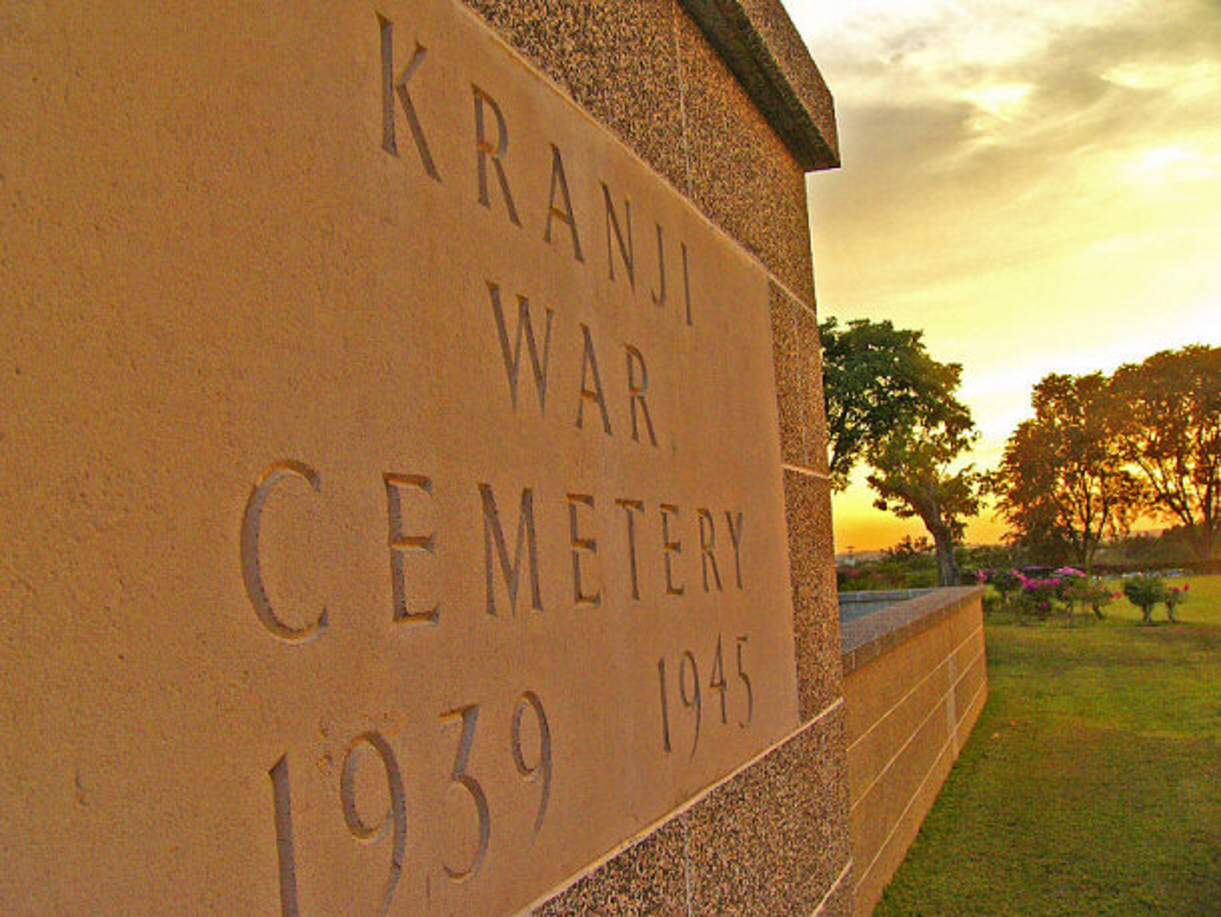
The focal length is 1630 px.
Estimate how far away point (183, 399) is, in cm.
138.3
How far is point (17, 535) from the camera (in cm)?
137.3
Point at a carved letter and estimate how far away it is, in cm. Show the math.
Position in the image: (253, 551)
Endpoints: (271, 467), (279, 637)
Span in the image = √((279 - 271)² + (637 - 467)²) = 170 px
Real span ≈ 14.5 cm
Distance = focal length × real span / span in the image = 1630 × 14.5 / 170 = 139.0 cm
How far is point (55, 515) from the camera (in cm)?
137.5
